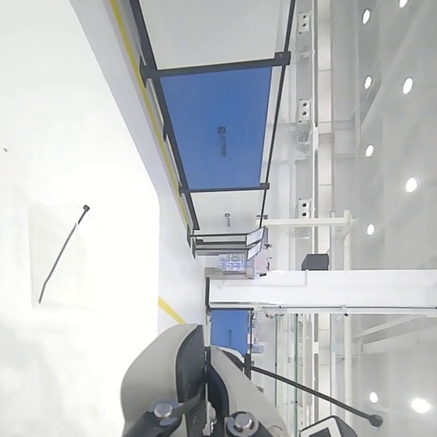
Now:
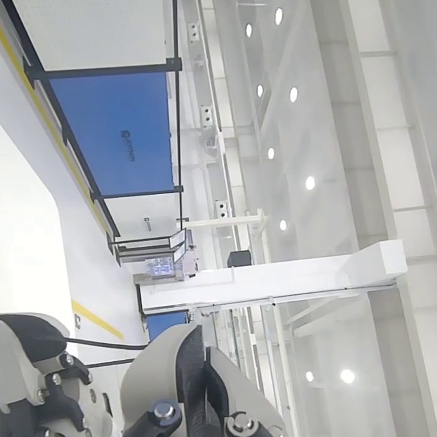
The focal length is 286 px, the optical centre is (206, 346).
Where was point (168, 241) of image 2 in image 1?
[244, 238]
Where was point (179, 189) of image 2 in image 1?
[265, 186]
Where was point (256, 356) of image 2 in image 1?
[315, 366]
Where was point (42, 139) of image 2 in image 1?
[144, 134]
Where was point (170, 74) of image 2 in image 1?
[276, 69]
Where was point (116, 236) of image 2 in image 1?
[195, 229]
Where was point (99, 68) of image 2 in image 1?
[206, 64]
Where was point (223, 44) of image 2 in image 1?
[334, 33]
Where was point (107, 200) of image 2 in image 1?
[193, 194]
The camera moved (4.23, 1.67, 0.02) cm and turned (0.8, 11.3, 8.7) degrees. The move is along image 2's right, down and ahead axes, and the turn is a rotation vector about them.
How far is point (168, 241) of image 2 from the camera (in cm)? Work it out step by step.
Match in image 1: (244, 238)
Lens distortion: small
Corrected for the turn = (244, 238) rotated by (-0.8, -11.3, -8.7) degrees = (171, 242)
Parallax in x = 171 − 168 = 3 px, too small to triangulate
Depth ≈ 350.5 cm
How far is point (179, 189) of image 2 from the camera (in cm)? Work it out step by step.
Match in image 1: (265, 186)
Lens distortion: small
Corrected for the turn = (265, 186) rotated by (-0.8, -11.3, -8.7) degrees = (184, 190)
Parallax in x = 184 − 179 = 5 px, too small to triangulate
Depth ≈ 293.5 cm
